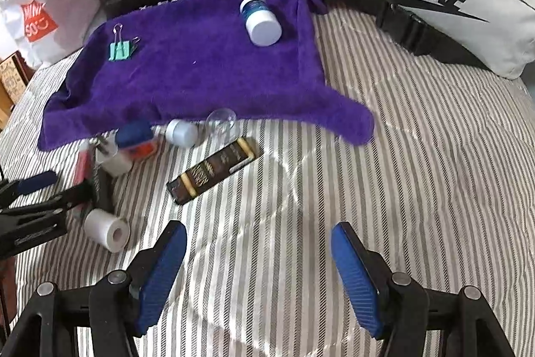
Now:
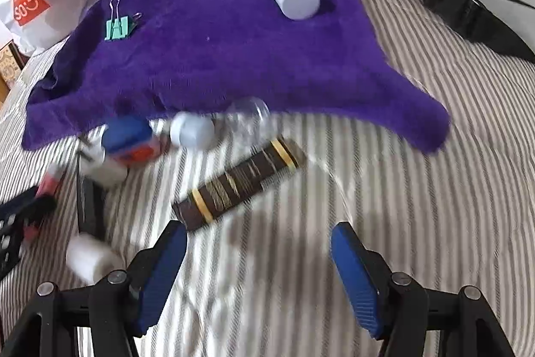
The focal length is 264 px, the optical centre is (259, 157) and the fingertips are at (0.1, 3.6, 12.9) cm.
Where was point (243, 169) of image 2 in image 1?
[217, 159]
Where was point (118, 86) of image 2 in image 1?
[124, 100]
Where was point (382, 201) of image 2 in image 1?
[319, 181]
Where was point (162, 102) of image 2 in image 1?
[160, 112]
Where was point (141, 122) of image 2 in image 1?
[145, 126]
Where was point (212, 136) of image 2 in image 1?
[196, 136]
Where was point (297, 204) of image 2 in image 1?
[255, 182]
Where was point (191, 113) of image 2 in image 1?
[181, 120]
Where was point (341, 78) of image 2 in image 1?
[291, 94]
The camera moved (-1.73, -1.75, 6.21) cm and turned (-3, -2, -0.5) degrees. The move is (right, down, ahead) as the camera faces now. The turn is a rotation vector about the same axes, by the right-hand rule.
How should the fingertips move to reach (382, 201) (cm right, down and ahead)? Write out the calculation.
Match in image 1: (319, 181)
Lens distortion: too large to triangulate
Depth by eye ≈ 13.7 cm
Right of the camera ≈ 7.0 cm
Down from the camera ≈ 2.5 cm
Offset = (right, down, depth) - fingertips = (7.0, 2.5, 13.7) - (0.1, 3.6, 12.9) = (6.9, -1.1, 0.8) cm
Between the fingers? no
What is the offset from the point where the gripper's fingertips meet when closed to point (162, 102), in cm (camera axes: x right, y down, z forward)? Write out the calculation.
Match in image 1: (160, 112)
Lens distortion: small
Corrected for the turn = (160, 112) rotated by (3, 2, 0.5) degrees = (170, 97)
Disparity in x = 170 - 162 = 8 px, too small to triangulate
Depth by eye ≈ 16.8 cm
Right of the camera ≈ -6.6 cm
Down from the camera ≈ -3.8 cm
Offset = (right, down, depth) - fingertips = (-6.6, -3.8, 16.8) - (0.1, 3.6, 12.9) = (-6.7, -7.4, 3.9) cm
Between the fingers? no
